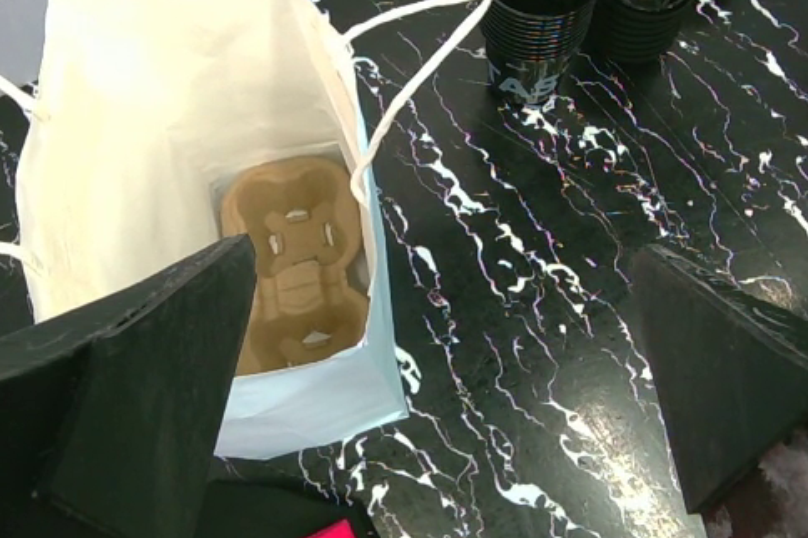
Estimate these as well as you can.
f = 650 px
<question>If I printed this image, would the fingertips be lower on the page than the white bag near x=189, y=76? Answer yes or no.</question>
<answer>Yes.</answer>
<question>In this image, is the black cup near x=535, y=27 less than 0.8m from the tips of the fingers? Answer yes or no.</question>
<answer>Yes.</answer>
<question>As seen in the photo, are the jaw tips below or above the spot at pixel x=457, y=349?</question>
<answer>Above.</answer>
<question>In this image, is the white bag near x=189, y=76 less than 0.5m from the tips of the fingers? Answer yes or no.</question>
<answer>Yes.</answer>
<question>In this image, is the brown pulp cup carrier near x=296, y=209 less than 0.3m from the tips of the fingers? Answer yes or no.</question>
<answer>No.</answer>
